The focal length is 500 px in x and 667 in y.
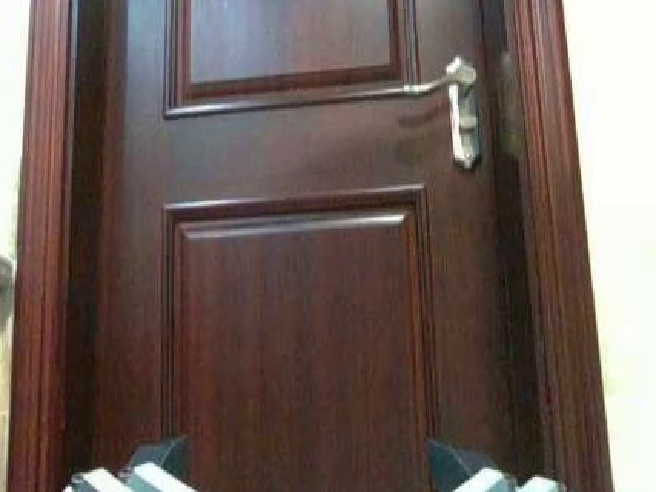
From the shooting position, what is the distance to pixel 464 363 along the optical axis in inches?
32.47

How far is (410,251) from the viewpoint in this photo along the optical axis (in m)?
0.86

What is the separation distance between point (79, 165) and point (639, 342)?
88.0cm

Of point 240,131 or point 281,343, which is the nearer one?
point 281,343

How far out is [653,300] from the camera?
0.74m

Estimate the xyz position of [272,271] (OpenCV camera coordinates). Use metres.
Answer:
(-0.096, 0.033, 0.858)

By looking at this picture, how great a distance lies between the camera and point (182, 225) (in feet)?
2.87

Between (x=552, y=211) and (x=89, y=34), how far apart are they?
801 millimetres

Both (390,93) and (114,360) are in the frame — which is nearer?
(114,360)

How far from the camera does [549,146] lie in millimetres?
767

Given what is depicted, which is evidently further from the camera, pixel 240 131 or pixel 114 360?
pixel 240 131

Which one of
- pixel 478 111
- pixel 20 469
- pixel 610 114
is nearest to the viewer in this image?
pixel 20 469

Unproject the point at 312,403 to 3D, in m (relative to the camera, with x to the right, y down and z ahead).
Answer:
(-0.026, 0.196, 0.820)

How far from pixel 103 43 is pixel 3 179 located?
0.28m

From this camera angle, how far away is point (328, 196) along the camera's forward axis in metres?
0.88

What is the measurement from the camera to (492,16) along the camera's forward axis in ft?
2.93

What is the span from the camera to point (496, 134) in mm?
868

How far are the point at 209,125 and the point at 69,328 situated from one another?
0.36 metres

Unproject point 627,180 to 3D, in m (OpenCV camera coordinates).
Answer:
(0.434, -0.070, 0.772)

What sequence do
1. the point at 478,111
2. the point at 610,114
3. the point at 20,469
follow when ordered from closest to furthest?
the point at 20,469 < the point at 610,114 < the point at 478,111

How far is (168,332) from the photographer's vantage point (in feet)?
2.76

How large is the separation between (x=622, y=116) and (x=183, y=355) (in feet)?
2.43

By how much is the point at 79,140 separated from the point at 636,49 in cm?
88.9
